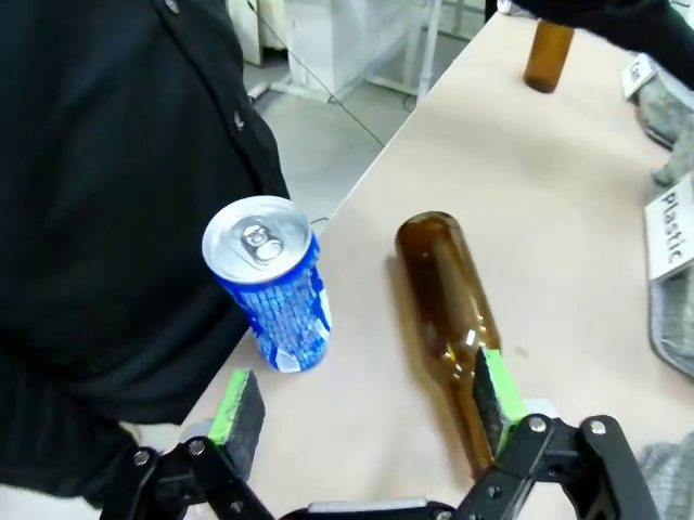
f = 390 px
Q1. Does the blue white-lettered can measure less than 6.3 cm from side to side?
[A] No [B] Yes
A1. B

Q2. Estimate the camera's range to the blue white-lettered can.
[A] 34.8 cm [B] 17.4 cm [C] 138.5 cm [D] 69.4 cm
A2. B

